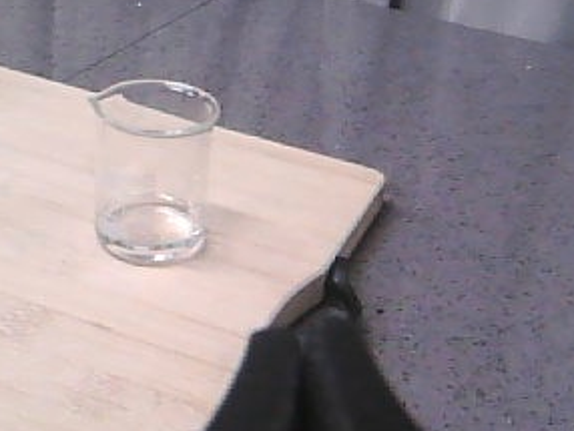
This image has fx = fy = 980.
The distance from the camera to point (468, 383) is 378 mm.
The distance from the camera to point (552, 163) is 557 mm.
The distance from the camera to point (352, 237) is 436 mm.
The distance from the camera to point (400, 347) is 392 mm.
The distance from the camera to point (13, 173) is 442 mm.
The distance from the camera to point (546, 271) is 454 mm.
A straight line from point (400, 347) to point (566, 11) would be 445 mm long.
